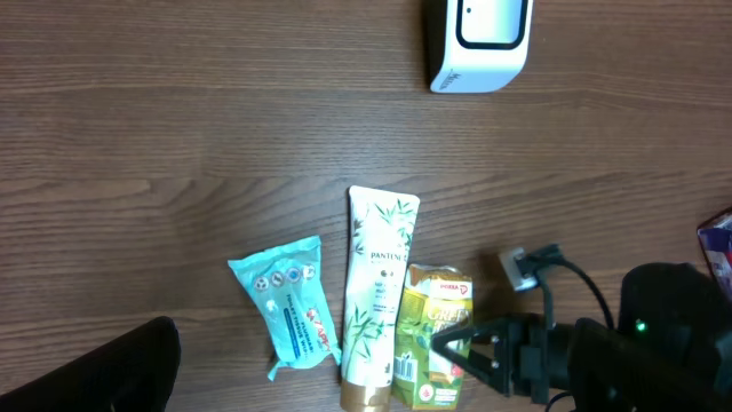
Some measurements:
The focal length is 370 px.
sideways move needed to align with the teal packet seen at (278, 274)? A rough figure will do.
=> Left: 8 centimetres
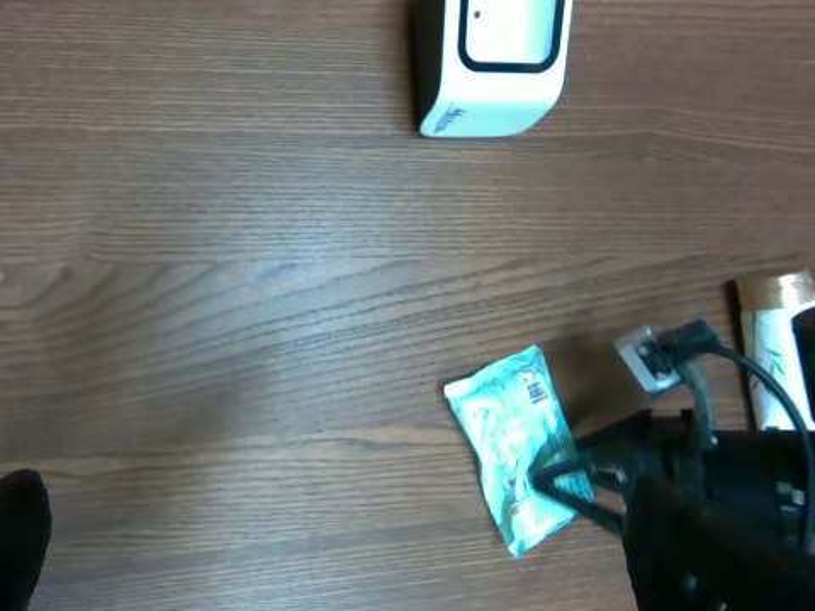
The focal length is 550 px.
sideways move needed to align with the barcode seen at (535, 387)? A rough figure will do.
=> Right: 15 centimetres
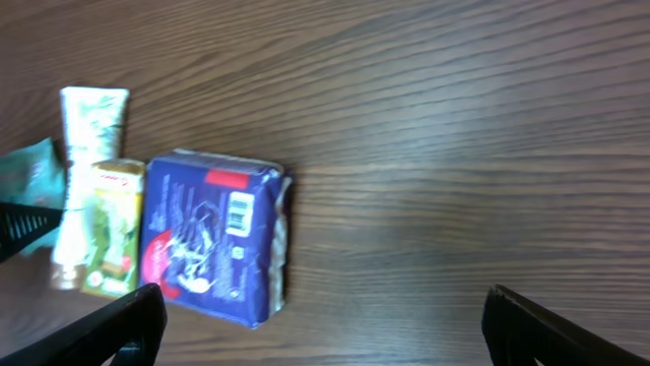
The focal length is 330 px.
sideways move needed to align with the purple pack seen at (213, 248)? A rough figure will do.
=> Left: 9 centimetres
